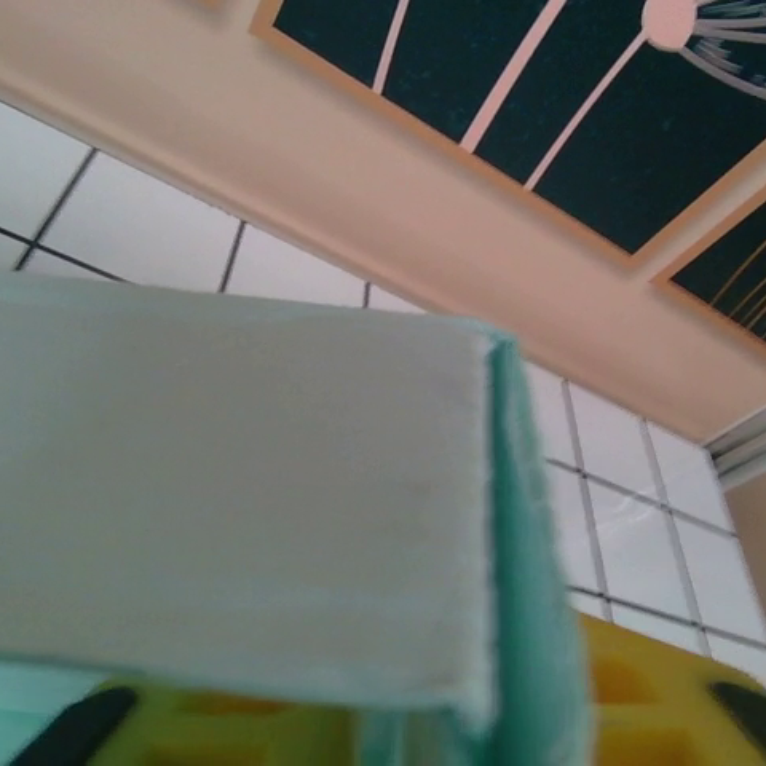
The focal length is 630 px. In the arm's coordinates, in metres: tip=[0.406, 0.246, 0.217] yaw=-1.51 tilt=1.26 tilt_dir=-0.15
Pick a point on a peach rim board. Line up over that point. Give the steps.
Peach rim board: pixel (374, 208)
Spot straight below the gripper: below the picture
Gap right in the picture ≈ 0.066 m
Gap up in the picture ≈ 0.376 m
Picture right, in the arm's axes = (cos(yaw), sin(yaw)) = (cos(-1.51), sin(-1.51)) = (0.061, -0.998)
Picture up, in the arm's axes = (-sin(yaw), cos(yaw)) = (0.998, 0.061)
Move = gap right × picture right + gap up × picture up = 0.066 × (0.061, -0.998) + 0.376 × (0.998, 0.061) = (0.379, -0.043) m
Target = tip + move = (0.406, 0.246) + (0.379, -0.043) = (0.785, 0.203) m
Distance to move = √(0.379² + (-0.043)²) = 0.381 m
Lined up before moving (within 0.02 m)? 0.381 ≥ 0.02, so no
